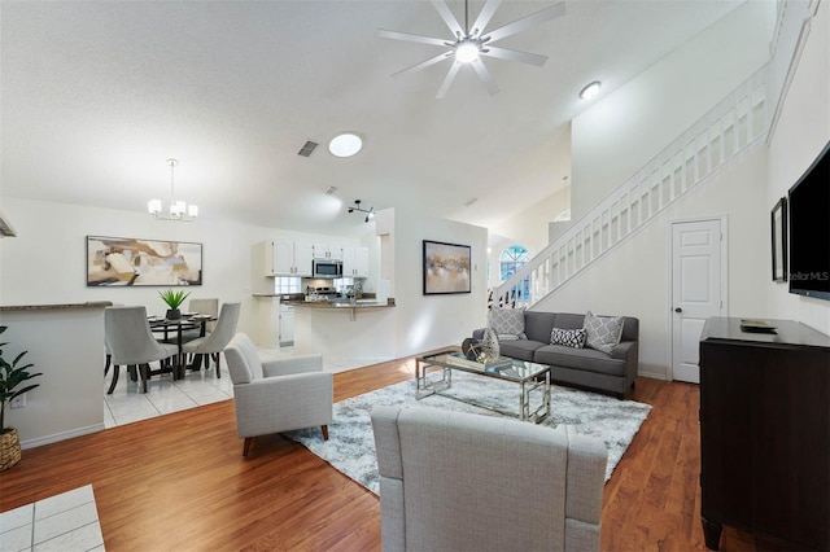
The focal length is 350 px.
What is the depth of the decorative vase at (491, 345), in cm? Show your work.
Edges: (487, 327), (491, 363)
True size ≈ 36.7 cm
Size in the image = sqrt((491 - 487)^2 + (363 - 327)^2) = 36 px
Distance from the camera = focal length * true size / size in the image = 350 * 36.7 / 36 = 356.8 cm
